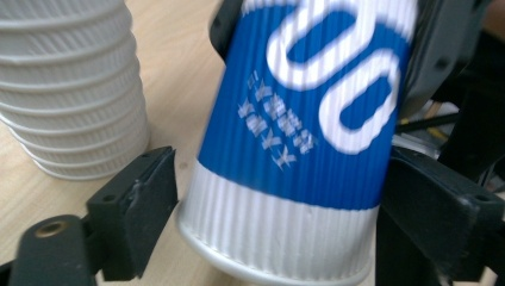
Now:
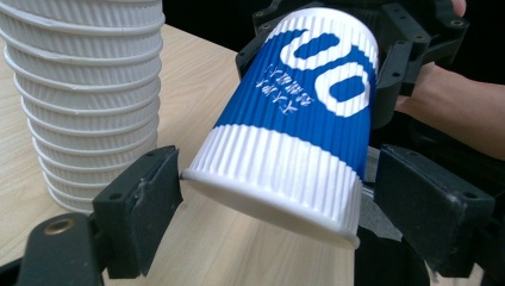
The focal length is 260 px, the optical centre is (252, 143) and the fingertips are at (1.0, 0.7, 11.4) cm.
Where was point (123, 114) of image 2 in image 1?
[92, 87]
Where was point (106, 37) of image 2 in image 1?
out of view
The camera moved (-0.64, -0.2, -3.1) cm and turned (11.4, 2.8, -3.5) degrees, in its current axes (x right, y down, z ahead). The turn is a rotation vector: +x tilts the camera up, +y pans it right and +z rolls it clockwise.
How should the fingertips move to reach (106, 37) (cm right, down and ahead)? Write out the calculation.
Match in image 1: out of view, so can't triangulate
Depth ≈ 12.3 cm
Right of the camera = (x - centre x) × depth / focal length = (106 - 252) × 12.3 / 260 = -6.9 cm
Down from the camera = (y - centre y) × depth / focal length = (37 - 143) × 12.3 / 260 = -5.0 cm
Offset = (right, down, depth) - fingertips = (-6.9, -5.0, 12.3) - (1.0, 0.7, 11.4) = (-7.9, -5.7, 0.9) cm
Is that point where the fingertips would close? no
